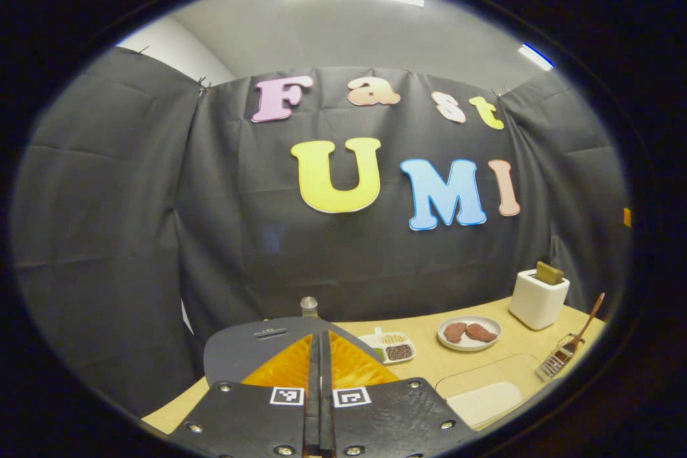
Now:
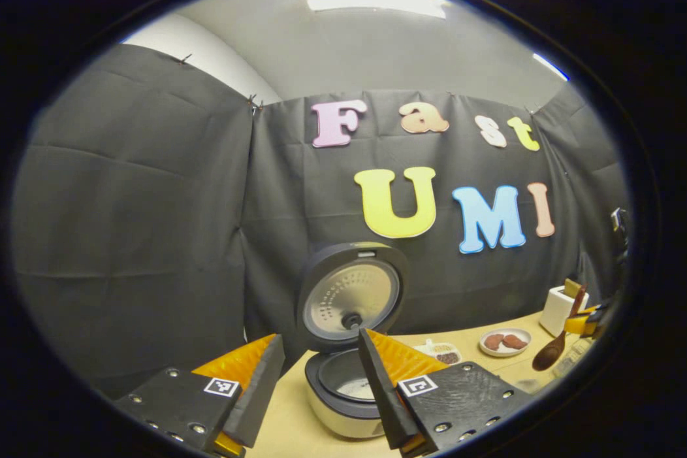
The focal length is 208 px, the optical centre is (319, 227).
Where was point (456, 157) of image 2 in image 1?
[407, 129]
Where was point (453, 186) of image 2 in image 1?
[402, 158]
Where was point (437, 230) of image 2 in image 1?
[384, 204]
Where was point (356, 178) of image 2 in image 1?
[293, 150]
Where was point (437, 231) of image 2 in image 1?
[384, 206]
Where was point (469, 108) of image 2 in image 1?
[426, 85]
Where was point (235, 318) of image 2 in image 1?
[172, 301]
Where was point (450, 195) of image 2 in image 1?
[398, 167]
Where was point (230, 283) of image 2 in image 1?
[167, 267]
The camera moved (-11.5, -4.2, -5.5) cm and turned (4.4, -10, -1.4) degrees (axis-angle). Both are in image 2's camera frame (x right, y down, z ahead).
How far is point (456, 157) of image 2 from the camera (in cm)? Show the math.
Match in image 1: (407, 129)
Lens distortion: too large to triangulate
Depth: about 72.7 cm
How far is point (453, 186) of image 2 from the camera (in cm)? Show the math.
Match in image 1: (402, 158)
Lens distortion: too large to triangulate
Depth: about 71.5 cm
